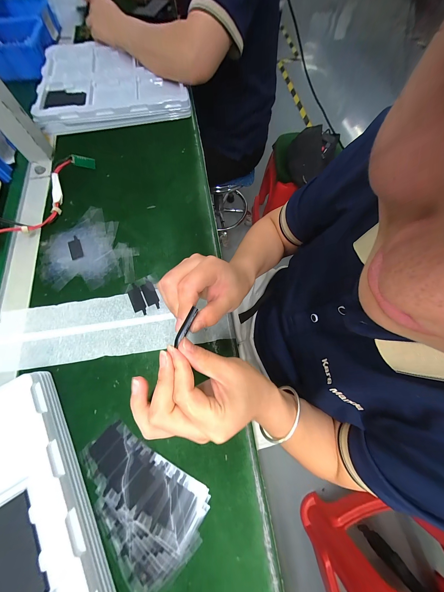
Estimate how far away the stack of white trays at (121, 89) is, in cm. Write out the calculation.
Edges: (31, 111), (188, 90)
Real span ~ 35.6 cm
Span in the image = sqrt((188 - 31)**2 + (111 - 90)**2) = 158 px
Focal length ~ 210 px
Depth = focal length * real span / span in the image = 210 * 35.6 / 158 = 47.3 cm
